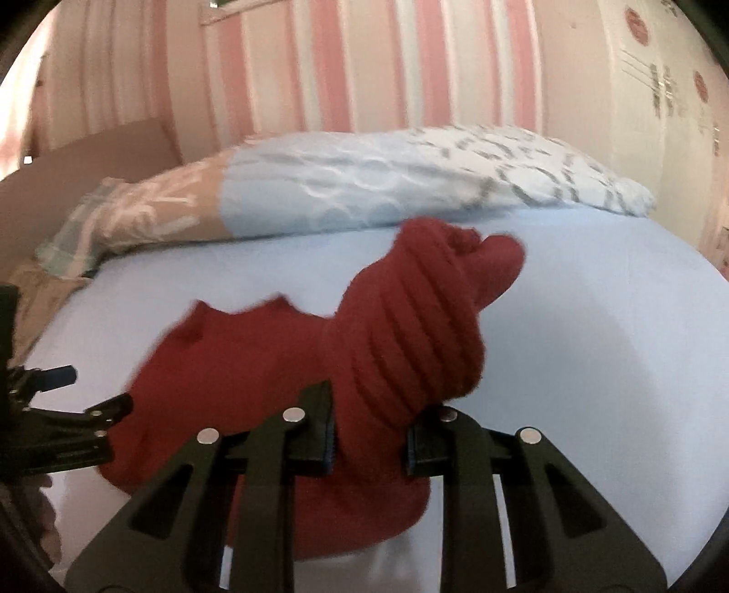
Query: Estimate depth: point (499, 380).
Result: 239 mm
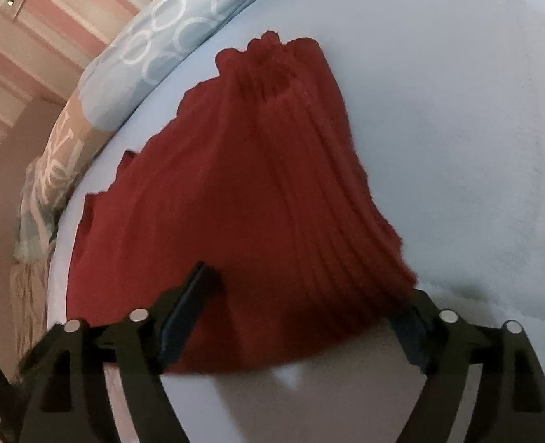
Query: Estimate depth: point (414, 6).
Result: 139 mm
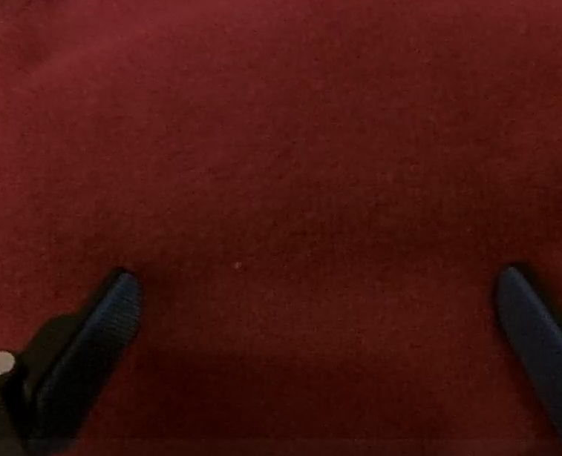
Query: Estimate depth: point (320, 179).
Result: 104 mm
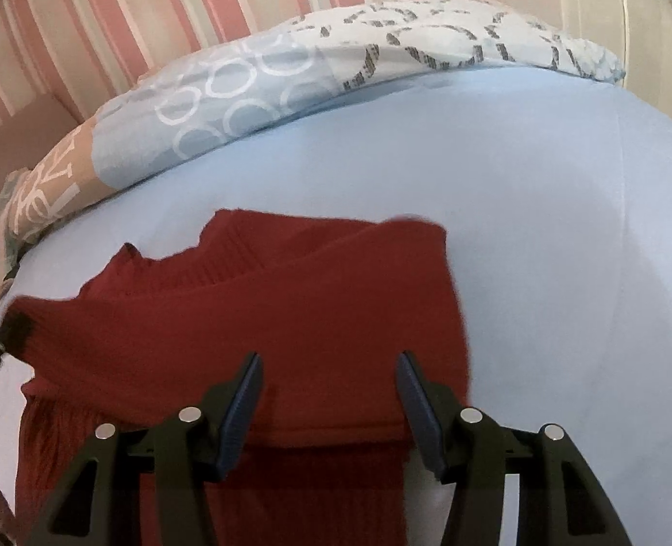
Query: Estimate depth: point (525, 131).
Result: 286 mm
